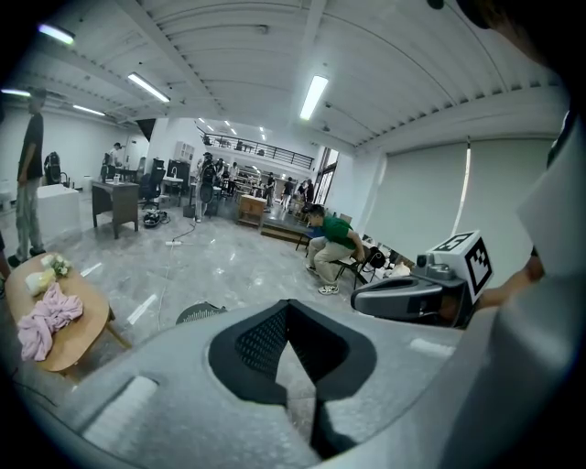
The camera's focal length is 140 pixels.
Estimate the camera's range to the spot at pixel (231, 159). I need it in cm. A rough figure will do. approximately 452cm
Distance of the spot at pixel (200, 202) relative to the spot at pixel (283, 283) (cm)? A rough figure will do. approximately 255cm
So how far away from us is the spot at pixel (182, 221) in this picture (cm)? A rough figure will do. approximately 256cm
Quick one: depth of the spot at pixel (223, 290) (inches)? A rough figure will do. approximately 51in
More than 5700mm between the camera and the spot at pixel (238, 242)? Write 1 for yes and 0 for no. 0
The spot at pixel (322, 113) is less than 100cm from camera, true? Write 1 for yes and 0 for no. 0
